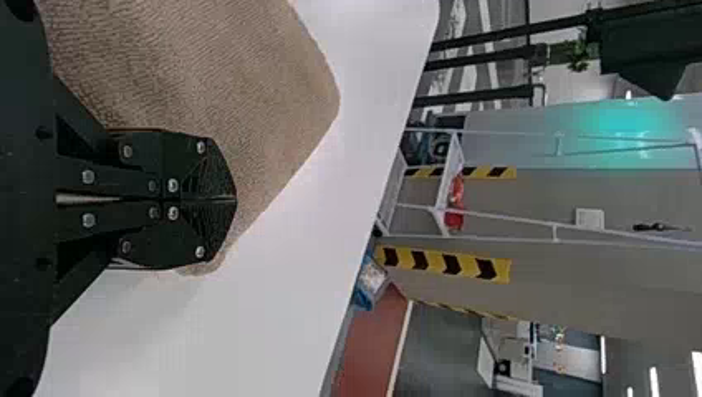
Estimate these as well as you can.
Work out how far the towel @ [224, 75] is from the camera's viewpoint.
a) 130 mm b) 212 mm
b)
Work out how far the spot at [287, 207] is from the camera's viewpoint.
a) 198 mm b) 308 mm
b)
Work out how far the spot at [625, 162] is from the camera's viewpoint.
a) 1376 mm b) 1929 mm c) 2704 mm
b)
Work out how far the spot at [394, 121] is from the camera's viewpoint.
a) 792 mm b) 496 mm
b)
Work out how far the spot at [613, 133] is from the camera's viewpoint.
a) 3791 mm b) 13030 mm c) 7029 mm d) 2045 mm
d)
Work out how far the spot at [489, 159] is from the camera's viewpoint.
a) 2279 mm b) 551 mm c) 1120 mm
a)
